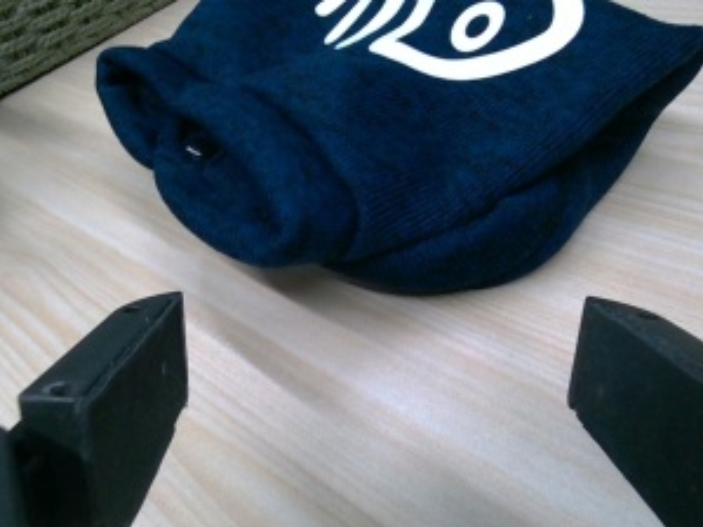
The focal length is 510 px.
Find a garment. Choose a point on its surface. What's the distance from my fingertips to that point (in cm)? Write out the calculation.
Where the fingertips would meet: pixel (368, 312), depth ≈ 11.2 cm
Garment: pixel (419, 142), depth ≈ 16.3 cm
Ahead = object depth − fingertip depth = 16.3 − 11.2 = 5.1 cm
Right of the fingertips ≈ 2.0 cm
Down from the fingertips ≈ -5.1 cm
Total distance = √(ahead² + right² + down²) = √(5.1² + 2.0² + (-5.1)²) = 7.5 cm
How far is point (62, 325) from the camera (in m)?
0.189
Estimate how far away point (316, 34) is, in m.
0.237
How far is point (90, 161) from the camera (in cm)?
26.1
